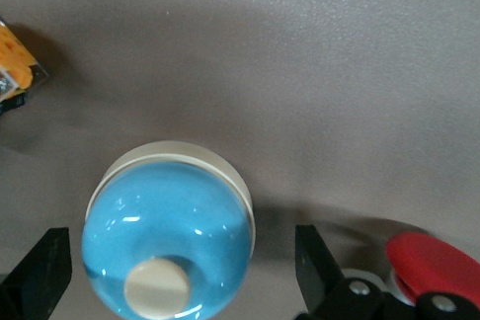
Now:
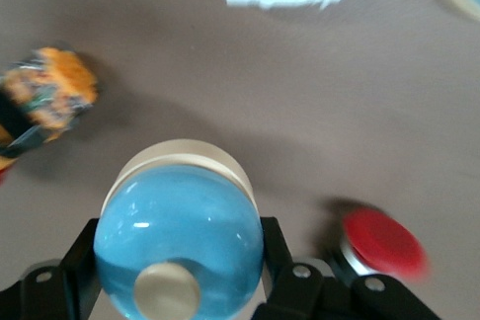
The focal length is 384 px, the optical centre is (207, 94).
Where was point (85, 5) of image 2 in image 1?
out of view
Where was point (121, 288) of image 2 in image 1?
moved
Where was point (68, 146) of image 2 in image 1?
[2, 156]
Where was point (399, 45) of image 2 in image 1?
[439, 3]
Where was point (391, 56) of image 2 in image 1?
[429, 18]
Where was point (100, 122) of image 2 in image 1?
[44, 121]
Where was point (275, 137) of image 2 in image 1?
[280, 135]
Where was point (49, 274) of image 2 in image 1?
on the gripper
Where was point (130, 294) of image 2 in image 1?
moved
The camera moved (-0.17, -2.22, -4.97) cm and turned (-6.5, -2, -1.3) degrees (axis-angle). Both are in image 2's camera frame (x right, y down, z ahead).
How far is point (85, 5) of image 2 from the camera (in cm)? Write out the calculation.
Match in image 1: out of view, so can't triangulate
Estimated depth: about 17.9 cm
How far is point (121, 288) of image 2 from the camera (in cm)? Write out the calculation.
Match in image 1: it moved, so can't triangulate
Estimated depth: about 12.0 cm
